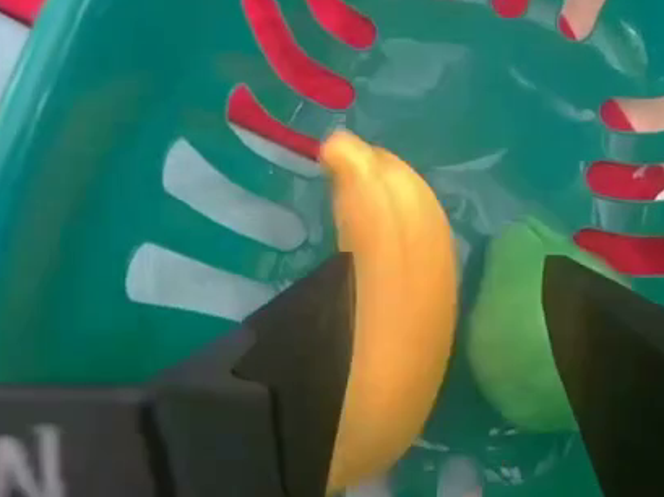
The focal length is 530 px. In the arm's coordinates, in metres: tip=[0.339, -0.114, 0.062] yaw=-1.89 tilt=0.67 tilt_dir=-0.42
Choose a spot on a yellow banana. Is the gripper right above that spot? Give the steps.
Yellow banana: pixel (390, 296)
Spot straight below the gripper: (430, 307)
Error right in the image ≈ -0.010 m
Error up in the image ≈ 0.003 m
Image right, in the arm's axes = (cos(yaw), sin(yaw)) = (cos(-1.89), sin(-1.89)) = (-0.314, -0.949)
Image up, in the arm's axes = (-sin(yaw), cos(yaw)) = (0.949, -0.314)
Move = error right × image right + error up × image up = -0.010 × (-0.314, -0.949) + 0.003 × (0.949, -0.314) = (0.006, 0.009) m
Goal = tip + move = (0.339, -0.114) + (0.006, 0.009) = (0.345, -0.105) m
Distance to move = √(0.006² + 0.009²) = 0.011 m
Lined up (within 0.02 m)? 0.011 < 0.02, so yes
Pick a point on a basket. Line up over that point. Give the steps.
Basket: pixel (73, 158)
Spot straight below the gripper: (430, 307)
Error right in the image ≈ -0.068 m
Error up in the image ≈ 0.020 m
Image right, in the arm's axes = (cos(yaw), sin(yaw)) = (cos(-1.89), sin(-1.89)) = (-0.314, -0.949)
Image up, in the arm's axes = (-sin(yaw), cos(yaw)) = (0.949, -0.314)
Move = error right × image right + error up × image up = -0.068 × (-0.314, -0.949) + 0.020 × (0.949, -0.314) = (0.040, 0.058) m
Goal = tip + move = (0.339, -0.114) + (0.040, 0.058) = (0.379, -0.056) m
Distance to move = √(0.040² + 0.058²) = 0.070 m
Lined up before the move (within 0.02 m)? 0.070 ≥ 0.02, so no
